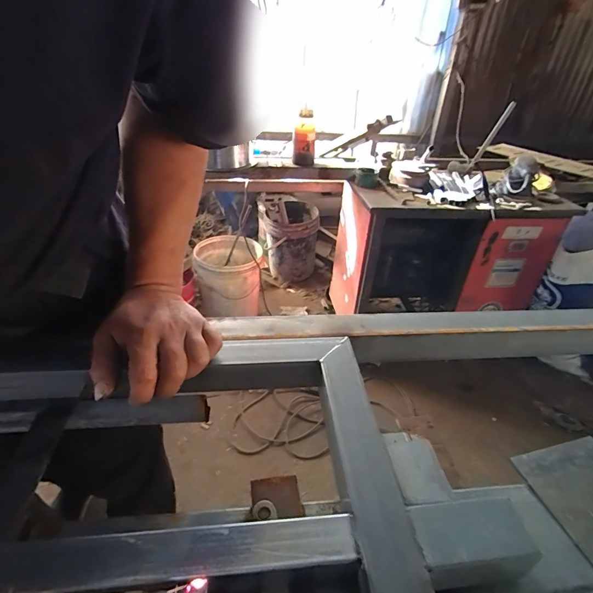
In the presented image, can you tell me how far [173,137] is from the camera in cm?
35.8

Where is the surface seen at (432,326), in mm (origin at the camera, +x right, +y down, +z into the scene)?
(168, 37, 447)

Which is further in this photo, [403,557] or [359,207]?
[359,207]

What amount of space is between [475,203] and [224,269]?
986 millimetres

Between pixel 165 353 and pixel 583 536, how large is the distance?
37.7 cm

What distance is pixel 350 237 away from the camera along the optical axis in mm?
1520

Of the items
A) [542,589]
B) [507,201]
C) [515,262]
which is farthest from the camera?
[515,262]

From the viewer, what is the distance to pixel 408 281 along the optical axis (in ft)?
5.250

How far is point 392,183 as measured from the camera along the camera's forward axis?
4.578ft

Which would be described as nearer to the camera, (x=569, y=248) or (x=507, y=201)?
(x=507, y=201)

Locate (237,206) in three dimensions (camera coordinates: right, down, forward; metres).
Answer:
(-0.384, -0.578, 2.342)

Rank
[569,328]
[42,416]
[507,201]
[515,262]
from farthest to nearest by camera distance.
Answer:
[515,262] > [507,201] > [569,328] > [42,416]

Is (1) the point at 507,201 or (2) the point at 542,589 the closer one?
(2) the point at 542,589

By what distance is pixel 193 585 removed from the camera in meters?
0.229

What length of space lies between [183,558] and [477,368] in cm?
149.0

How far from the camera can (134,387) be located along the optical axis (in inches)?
12.57

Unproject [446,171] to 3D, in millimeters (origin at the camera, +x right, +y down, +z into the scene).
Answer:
(639, -529, 1541)

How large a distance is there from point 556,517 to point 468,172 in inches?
58.46

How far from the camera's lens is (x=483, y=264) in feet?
4.583

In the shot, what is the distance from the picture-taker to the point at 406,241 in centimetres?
151.0

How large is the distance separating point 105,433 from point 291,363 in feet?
1.498

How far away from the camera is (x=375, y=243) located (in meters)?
1.266

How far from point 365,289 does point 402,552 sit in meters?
1.121
